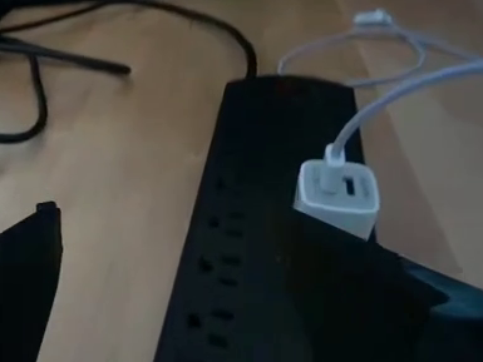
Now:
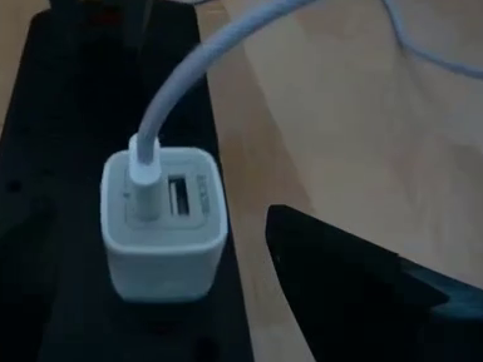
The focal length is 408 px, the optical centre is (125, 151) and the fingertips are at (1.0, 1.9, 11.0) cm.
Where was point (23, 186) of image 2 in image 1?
[225, 187]
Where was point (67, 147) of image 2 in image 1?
[256, 168]
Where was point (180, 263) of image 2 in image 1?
[348, 217]
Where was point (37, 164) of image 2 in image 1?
[235, 175]
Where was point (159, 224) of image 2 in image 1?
[336, 197]
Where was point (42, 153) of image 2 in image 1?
[238, 169]
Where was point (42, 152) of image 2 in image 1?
[238, 168]
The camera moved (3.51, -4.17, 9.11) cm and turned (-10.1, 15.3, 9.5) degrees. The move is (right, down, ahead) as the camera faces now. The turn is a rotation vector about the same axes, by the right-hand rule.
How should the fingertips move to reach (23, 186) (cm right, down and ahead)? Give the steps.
Match in image 1: (225, 187)
Lens distortion: small
With the camera's turn undone = (225, 187) rotated by (10.1, -15.3, -9.5) degrees = (113, 107)
Shift in x = 113 - 23 = 90 px
Pixels from centre = 113 - 125 = -12 px
Depth = (focal length * move right - pixels from centre * move ahead) / shift = (408 * 3.51 - (-12) * 9.11) / 90 = (1432.08 - (-109.32)) / 90 = 1541.4 / 90 = 17.1 cm
Right of the camera = (x - centre x) * depth / focal length = (23 - 125) * 17.1 / 408 = -4.3 cm
Down from the camera = (y - centre y) * depth / focal length = (186 - 151) * 17.1 / 408 = 1.5 cm
From the fingertips = (right, down, depth) - fingertips = (-4.3, 1.5, 17.1) - (1.0, 1.9, 11.0) = (-5.3, -0.4, 6.1) cm
Is that point where the fingertips would close? no
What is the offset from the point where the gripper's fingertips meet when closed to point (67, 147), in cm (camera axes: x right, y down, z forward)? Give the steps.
Match in image 1: (256, 168)
Lens distortion: small
With the camera's turn undone = (256, 168) rotated by (10.1, -15.3, -9.5) degrees = (139, 84)
Shift in x = 139 - 67 = 72 px
Pixels from centre = 139 - 125 = 14 px
Depth = (focal length * move right - pixels from centre * move ahead) / shift = (408 * 3.51 - 14 * 9.11) / 72 = (1432.08 - 127.54) / 72 = 1304.54 / 72 = 18.1 cm
Right of the camera = (x - centre x) * depth / focal length = (67 - 125) * 18.1 / 408 = -2.6 cm
Down from the camera = (y - centre y) * depth / focal length = (147 - 151) * 18.1 / 408 = -0.2 cm
From the fingertips = (right, down, depth) - fingertips = (-2.6, -0.2, 18.1) - (1.0, 1.9, 11.0) = (-3.6, -2.1, 7.1) cm
Is that point where the fingertips would close? no
